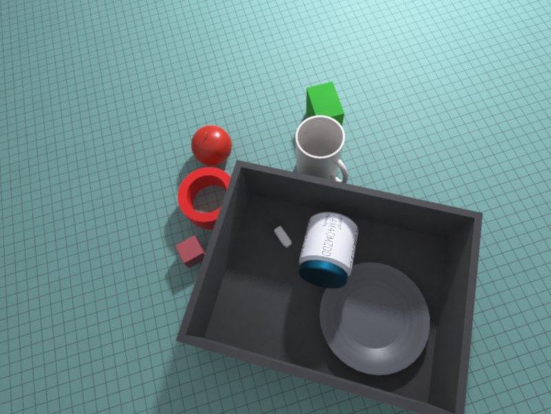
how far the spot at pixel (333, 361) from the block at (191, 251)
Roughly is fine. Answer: The spot at pixel (333, 361) and the block at (191, 251) are 12in apart.
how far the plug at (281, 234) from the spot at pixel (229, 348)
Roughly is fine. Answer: The plug at (281, 234) and the spot at pixel (229, 348) are 9in apart.
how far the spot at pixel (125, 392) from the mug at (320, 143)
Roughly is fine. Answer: The spot at pixel (125, 392) and the mug at (320, 143) are 22in apart.
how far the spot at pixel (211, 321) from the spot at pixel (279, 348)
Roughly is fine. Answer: The spot at pixel (211, 321) and the spot at pixel (279, 348) are 5in apart.
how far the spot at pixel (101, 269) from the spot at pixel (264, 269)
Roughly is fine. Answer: The spot at pixel (101, 269) and the spot at pixel (264, 269) are 12in apart.
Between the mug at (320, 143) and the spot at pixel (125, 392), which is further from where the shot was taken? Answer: Of the spot at pixel (125, 392) and the mug at (320, 143), the one sitting further away is the mug at (320, 143).
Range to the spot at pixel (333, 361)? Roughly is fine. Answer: The camera sees the spot at pixel (333, 361) at a depth of 25in.
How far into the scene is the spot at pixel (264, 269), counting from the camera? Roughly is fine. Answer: The spot at pixel (264, 269) is at a depth of 28in.
